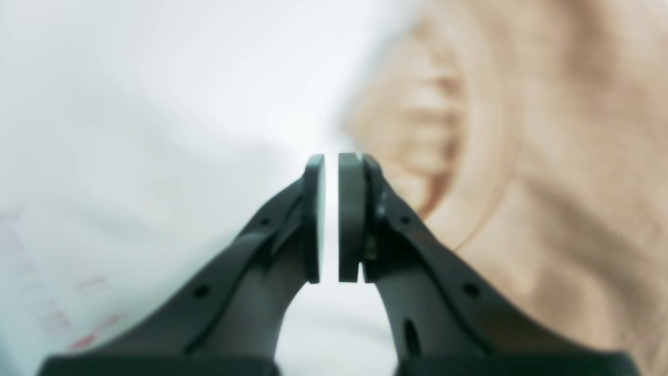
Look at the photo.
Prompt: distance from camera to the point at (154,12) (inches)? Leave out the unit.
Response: 8.5

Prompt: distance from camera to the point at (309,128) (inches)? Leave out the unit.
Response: 7.7

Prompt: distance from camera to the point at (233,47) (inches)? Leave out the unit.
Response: 8.0

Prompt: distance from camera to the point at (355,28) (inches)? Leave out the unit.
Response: 7.3

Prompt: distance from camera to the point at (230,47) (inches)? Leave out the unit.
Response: 8.0

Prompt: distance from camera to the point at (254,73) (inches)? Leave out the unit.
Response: 7.9

